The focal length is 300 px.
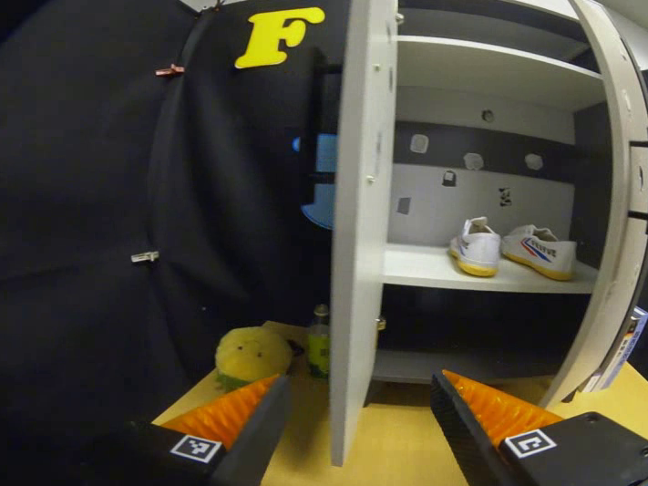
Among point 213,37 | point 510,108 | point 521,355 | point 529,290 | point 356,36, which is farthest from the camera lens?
point 213,37

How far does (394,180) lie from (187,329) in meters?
0.891

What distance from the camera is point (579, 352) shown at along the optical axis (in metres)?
0.319

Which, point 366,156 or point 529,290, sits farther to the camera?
point 529,290

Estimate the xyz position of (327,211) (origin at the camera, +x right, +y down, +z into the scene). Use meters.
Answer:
(0.009, -0.095, 0.786)

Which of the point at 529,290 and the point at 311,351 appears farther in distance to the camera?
the point at 311,351

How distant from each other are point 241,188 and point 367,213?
2.365 ft

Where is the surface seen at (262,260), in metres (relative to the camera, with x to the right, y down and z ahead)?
(-0.186, 0.059, 0.871)

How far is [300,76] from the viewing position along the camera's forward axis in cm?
73.5

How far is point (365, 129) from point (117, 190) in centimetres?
84.2

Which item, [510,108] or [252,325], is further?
[252,325]

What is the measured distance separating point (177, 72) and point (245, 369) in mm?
1065

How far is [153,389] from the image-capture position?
78.4 centimetres

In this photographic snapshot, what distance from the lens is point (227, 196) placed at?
862 millimetres

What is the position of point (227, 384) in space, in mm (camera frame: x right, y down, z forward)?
(-213, 336, 528)

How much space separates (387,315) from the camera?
66.2 cm

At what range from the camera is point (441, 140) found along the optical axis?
0.618 meters

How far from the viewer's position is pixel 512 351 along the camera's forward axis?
0.460 metres

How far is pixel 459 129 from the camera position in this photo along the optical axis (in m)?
0.598

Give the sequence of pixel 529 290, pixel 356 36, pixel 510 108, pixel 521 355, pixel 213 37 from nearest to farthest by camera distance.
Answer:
pixel 356 36 → pixel 529 290 → pixel 521 355 → pixel 510 108 → pixel 213 37

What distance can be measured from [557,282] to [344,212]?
435mm

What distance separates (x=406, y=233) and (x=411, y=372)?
0.379 m

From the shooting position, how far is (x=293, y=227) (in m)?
0.823
